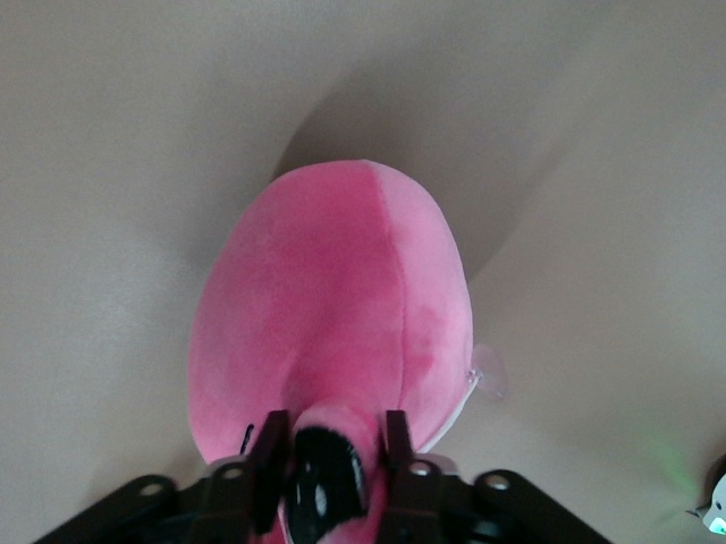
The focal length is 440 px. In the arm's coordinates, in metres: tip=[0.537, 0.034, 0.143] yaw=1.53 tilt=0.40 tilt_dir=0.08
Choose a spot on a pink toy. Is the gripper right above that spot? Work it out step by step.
Pink toy: at (334, 320)
Going straight down, the gripper lands at: (335, 253)
Offset right in the image ≈ 0.000 m
Offset up in the image ≈ 0.040 m (measured in the arm's xy plane; from this camera angle, the point appears below the landing spot)
Image right, in the arm's axes = (cos(yaw), sin(yaw)) = (cos(1.53), sin(1.53)) = (0.041, 0.999)
Image up, in the arm's axes = (-sin(yaw), cos(yaw)) = (-0.999, 0.041)
Move = offset right * image right + offset up * image up = 0.000 * (0.041, 0.999) + 0.040 * (-0.999, 0.041) = (-0.040, 0.002) m
Target = tip + move = (0.537, 0.034) + (-0.040, 0.002) = (0.497, 0.036) m
Distance to move = sqrt((-0.040)^2 + 0.002^2) = 0.040 m
Lined up (within 0.02 m)? 0.040 >= 0.02, so no
